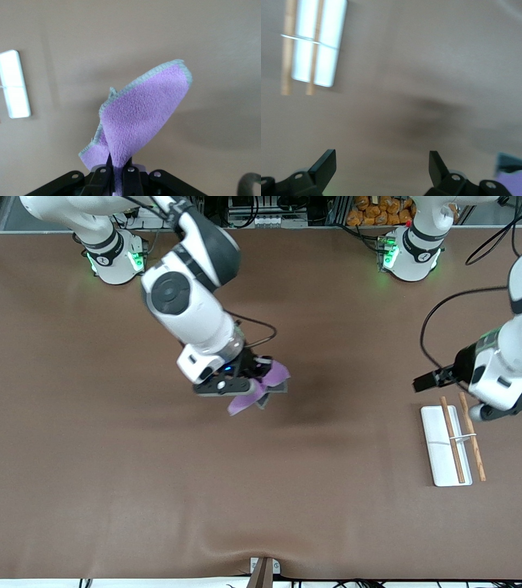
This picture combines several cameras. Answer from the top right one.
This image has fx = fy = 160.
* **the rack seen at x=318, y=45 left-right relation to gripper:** Left.
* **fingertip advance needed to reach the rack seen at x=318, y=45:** 19.1 cm.
